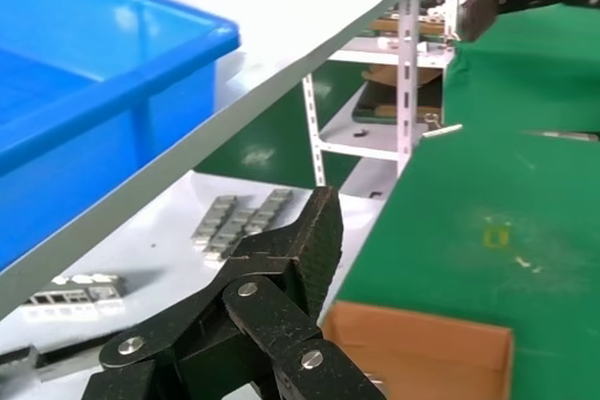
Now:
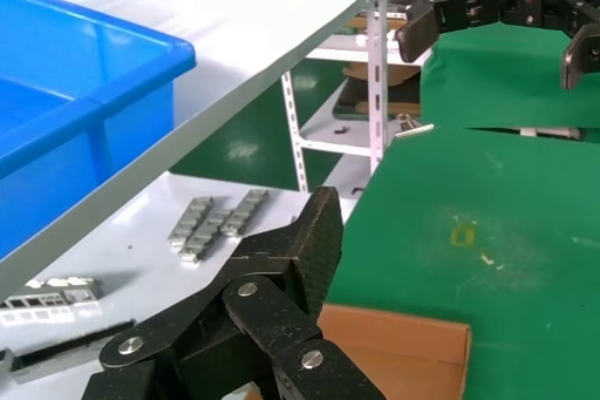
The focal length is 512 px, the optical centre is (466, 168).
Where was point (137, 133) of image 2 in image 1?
[179, 115]
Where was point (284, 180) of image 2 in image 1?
[304, 181]
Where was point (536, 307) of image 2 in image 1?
[576, 312]
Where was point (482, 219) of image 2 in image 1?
[515, 221]
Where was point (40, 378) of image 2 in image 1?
[64, 376]
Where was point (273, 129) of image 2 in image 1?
[291, 132]
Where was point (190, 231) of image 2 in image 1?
[214, 230]
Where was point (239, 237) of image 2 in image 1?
hidden
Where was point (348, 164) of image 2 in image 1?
[366, 168]
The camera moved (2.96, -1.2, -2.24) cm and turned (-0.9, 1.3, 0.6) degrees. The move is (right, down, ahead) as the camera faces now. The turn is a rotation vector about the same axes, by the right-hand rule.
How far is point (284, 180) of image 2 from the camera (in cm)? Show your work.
Match in image 1: (304, 181)
Lens distortion: small
Corrected for the turn = (304, 181) rotated by (0.9, -1.3, -0.6) degrees = (291, 175)
Disparity in x = 291 − 284 = 7 px, too small to triangulate
Estimated depth ≈ 218.5 cm
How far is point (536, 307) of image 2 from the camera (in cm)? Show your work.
Match in image 1: (576, 312)
Lens distortion: small
Corrected for the turn = (576, 312) rotated by (0.9, -1.3, -0.6) degrees = (565, 302)
Disparity in x = 565 − 536 = 29 px
Pixels from centre = 565 − 466 = 99 px
Depth = (focal length × move right − pixels from centre × move ahead) / disparity = (512 × 2.96 − 99 × (-2.24)) / 29 = (1515.52 − (-221.76)) / 29 = 1737.28 / 29 = 59.9 cm
